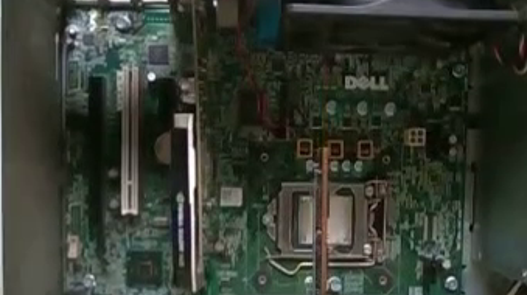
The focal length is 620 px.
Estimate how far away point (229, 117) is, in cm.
37.3
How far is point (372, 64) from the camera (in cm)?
37.4
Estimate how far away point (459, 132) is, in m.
0.380
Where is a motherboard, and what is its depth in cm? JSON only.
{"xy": [198, 142], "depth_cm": 30.4}
